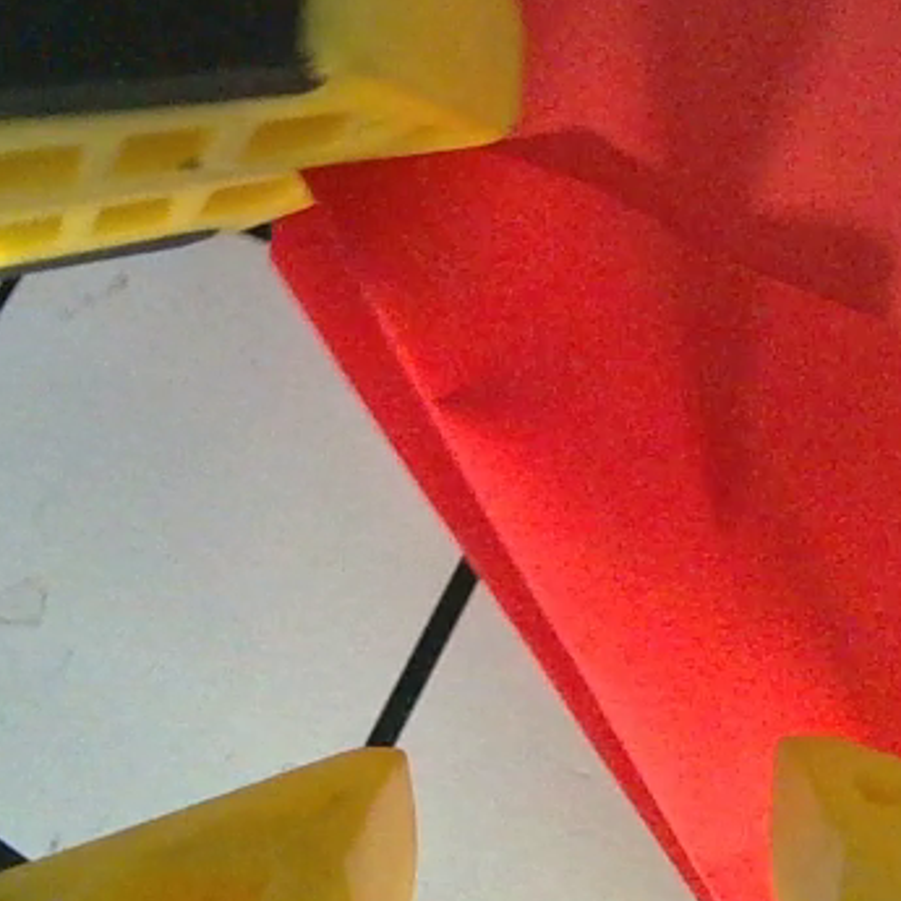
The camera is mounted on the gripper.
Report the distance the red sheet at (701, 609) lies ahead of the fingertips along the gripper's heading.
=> 3.8 cm.
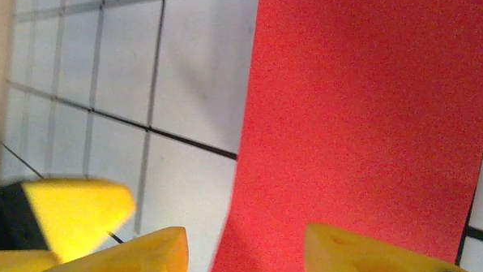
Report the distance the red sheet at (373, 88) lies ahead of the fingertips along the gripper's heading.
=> 5.9 cm.
